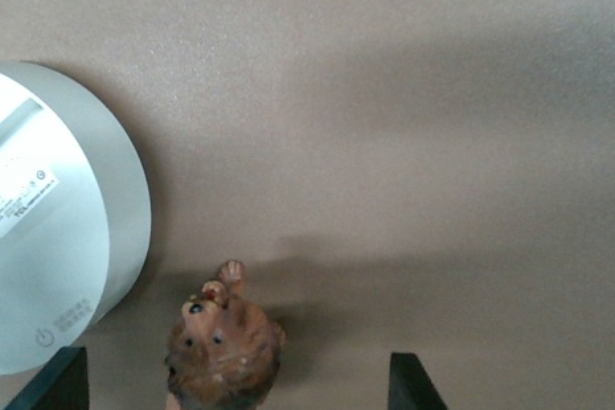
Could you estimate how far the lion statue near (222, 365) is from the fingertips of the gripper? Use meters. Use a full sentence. From the end effector fingertips to the lion statue near (222, 365) it is 0.031 m.
